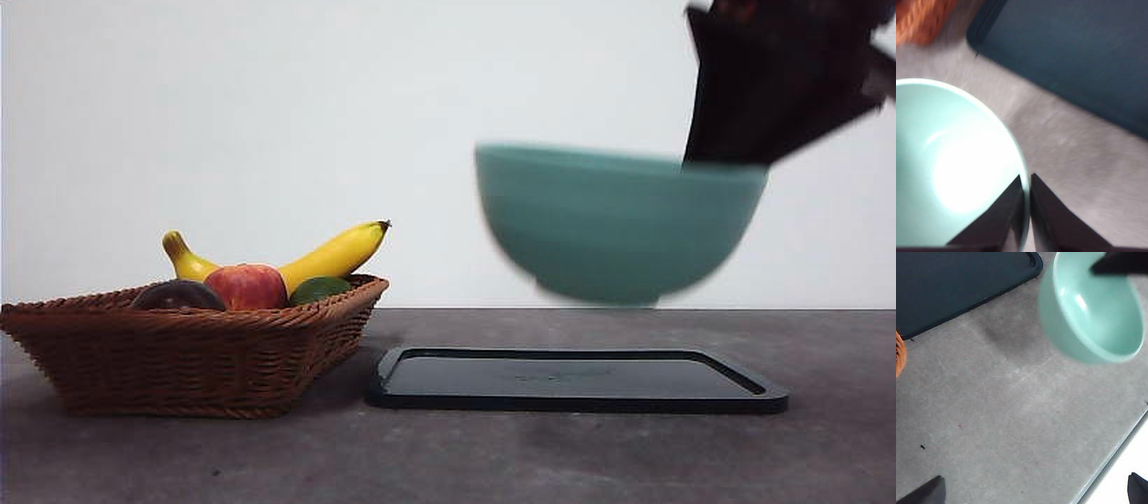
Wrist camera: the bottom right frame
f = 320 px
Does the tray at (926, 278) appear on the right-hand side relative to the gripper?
no
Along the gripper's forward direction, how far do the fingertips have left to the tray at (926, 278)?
0.315 meters from the fingertips.
